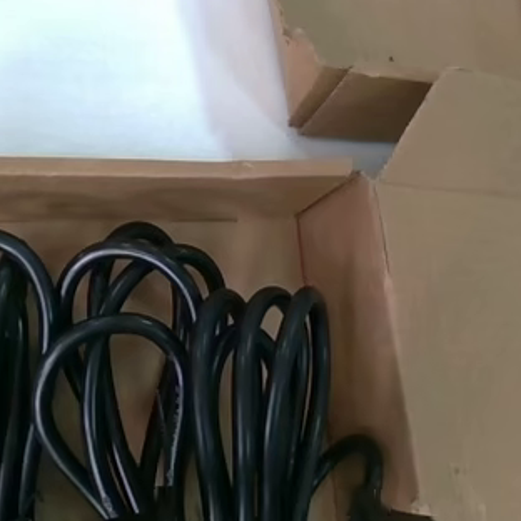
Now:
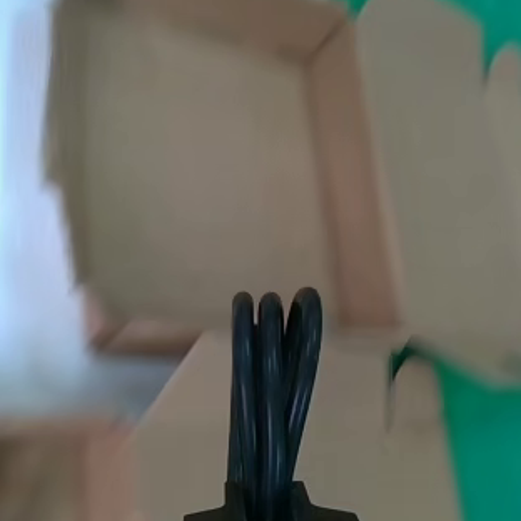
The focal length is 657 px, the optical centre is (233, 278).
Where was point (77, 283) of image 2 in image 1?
[286, 29]
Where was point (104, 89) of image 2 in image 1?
out of view
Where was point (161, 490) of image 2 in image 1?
[412, 249]
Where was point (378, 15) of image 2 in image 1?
out of view
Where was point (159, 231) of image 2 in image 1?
[347, 2]
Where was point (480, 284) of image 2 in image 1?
out of view
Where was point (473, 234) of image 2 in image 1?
out of view
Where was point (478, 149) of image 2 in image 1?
out of view
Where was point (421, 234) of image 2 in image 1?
out of view
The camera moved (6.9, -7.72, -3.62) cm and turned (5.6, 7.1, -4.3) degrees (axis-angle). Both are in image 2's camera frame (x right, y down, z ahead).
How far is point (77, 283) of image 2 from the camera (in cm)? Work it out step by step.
In image 1: (286, 29)
Lens distortion: small
Corrected for the turn = (286, 29) rotated by (-5.6, -7.1, 4.3) degrees = (220, 102)
Parallax in y = 102 − 283 = -181 px
Pixels from centre = 102 − 278 = -176 px
Depth = (focal length × move down − pixels from centre × move ahead) / parallax = (657 × (-7.72) − (-176) × (-3.62)) / (-181) = (-5072.04 − 637.12) / (-181) = -5709.16 / (-181) = 31.5 cm
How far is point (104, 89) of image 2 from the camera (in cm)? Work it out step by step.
In image 1: out of view, so can't triangulate
Depth ≈ 40.0 cm
